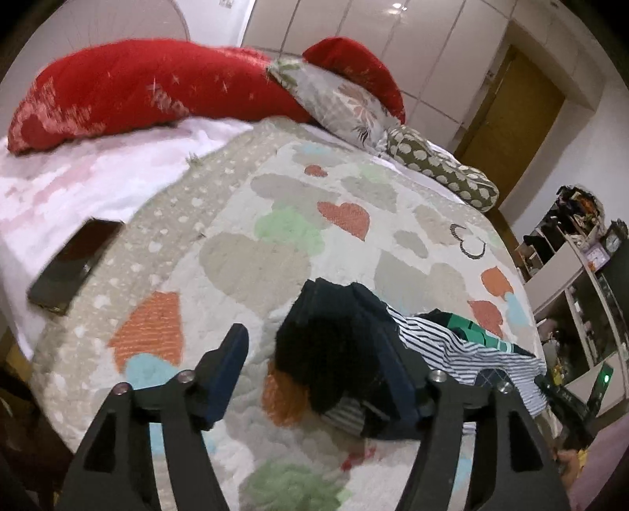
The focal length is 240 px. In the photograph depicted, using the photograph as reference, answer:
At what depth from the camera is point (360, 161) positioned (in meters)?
0.551

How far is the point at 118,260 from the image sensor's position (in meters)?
0.205

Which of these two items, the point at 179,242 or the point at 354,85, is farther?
the point at 354,85

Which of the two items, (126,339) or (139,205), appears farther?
(139,205)

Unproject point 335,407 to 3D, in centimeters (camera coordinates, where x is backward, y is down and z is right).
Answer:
(-16.4, 11.2, 1.8)

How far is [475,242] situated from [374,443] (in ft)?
1.625

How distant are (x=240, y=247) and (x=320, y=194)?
18.9 cm

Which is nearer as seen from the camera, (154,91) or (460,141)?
(154,91)

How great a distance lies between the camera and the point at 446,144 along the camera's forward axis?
1.768 meters

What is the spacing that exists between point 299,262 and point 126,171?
35.5 cm

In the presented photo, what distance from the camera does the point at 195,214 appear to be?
0.948 ft

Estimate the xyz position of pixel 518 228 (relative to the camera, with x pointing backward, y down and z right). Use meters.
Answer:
(-2.054, -0.418, 2.441)

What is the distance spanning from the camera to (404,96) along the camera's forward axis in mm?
1590

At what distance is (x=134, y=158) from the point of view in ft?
1.126

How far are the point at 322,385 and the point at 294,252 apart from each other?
0.172m

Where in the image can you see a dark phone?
[75, 266]

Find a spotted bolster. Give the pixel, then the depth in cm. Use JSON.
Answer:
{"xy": [440, 173], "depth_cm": 64.1}

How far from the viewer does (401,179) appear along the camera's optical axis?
22.83 inches

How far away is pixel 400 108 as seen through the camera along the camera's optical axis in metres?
0.821

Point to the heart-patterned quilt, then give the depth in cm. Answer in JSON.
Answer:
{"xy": [243, 266], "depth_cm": 26.2}
